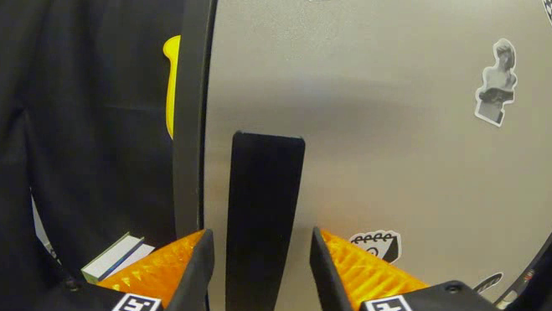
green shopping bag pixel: not in the image
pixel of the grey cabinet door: [398, 163]
